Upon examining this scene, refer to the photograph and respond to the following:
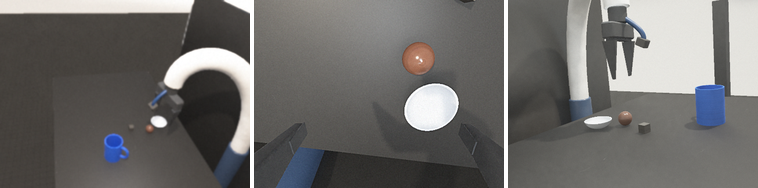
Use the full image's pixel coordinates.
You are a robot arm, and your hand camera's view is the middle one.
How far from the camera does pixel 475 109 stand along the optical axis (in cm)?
25.0

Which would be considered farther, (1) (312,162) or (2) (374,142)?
(1) (312,162)

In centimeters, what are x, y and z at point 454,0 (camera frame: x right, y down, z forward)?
(9.0, -11.1, 18.4)

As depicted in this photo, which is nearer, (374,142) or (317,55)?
(317,55)

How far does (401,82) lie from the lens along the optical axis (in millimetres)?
227

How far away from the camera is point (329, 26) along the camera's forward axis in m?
0.193

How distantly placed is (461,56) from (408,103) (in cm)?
9.8

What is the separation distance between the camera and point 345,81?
0.225m

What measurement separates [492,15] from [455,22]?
4.6cm

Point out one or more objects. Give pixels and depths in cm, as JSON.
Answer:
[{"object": "bowl", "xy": [431, 107], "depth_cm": 24.2}, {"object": "ball", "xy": [418, 58], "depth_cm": 17.4}]

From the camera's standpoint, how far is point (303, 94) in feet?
0.759

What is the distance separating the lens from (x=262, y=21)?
7.47 inches

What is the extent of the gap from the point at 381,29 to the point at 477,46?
132 mm

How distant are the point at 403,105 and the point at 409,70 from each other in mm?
72

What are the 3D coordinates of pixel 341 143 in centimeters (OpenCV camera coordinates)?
(-6.5, 8.6, 27.3)

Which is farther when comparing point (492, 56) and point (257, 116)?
point (257, 116)

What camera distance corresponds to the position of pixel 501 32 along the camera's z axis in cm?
20.0

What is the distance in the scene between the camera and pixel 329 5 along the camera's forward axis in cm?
18.4
